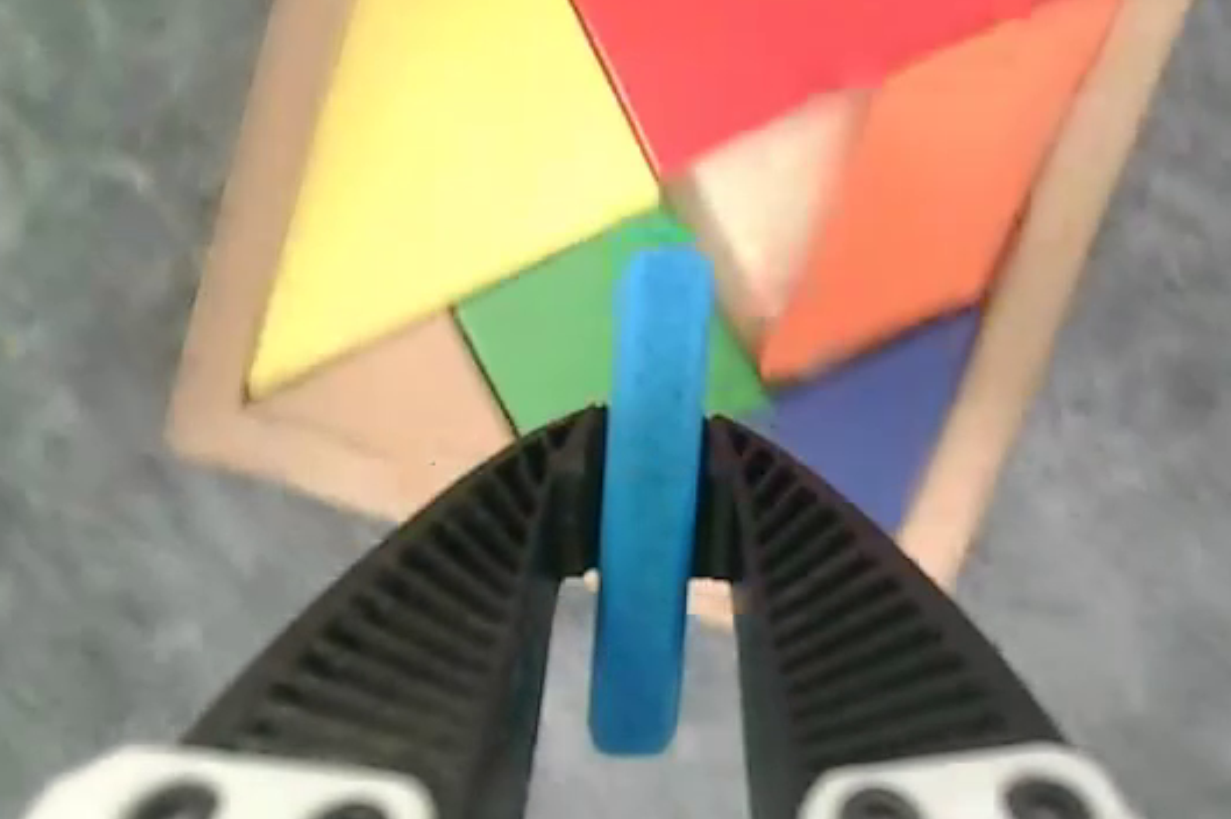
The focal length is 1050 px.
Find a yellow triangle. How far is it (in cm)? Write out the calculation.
Location: (475, 150)
Opposite edges: (338, 65), (636, 147)
Size in pixels = √((636 − 338)² + (147 − 65)²) = 309 px
True size ≈ 4.4 cm
Depth = focal length × true size ÷ size in pixels = 1050 × 4.4 ÷ 309 = 15.0 cm
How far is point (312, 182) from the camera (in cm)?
15.3
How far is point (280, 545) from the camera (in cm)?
17.0
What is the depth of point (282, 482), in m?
0.17
